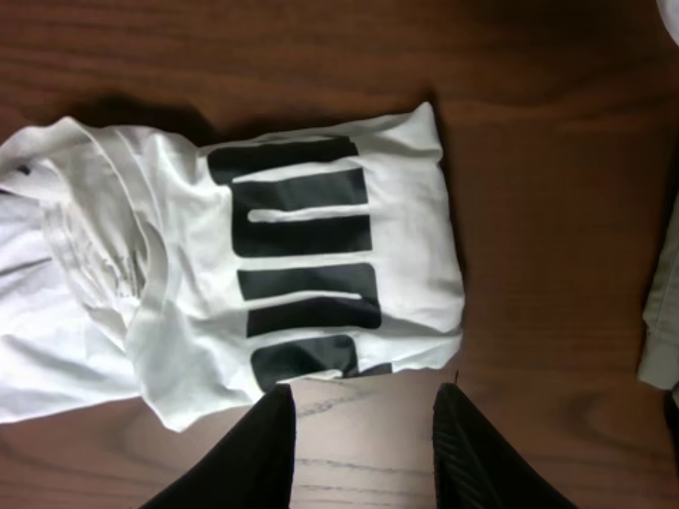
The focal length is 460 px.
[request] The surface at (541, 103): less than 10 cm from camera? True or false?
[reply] false
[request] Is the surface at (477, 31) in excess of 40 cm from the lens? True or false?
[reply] false
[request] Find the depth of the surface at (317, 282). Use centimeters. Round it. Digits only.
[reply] 28
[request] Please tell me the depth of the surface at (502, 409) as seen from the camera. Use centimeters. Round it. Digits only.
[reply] 32
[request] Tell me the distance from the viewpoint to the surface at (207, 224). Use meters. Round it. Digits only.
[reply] 0.28
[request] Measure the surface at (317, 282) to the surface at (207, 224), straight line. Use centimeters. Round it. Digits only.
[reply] 8
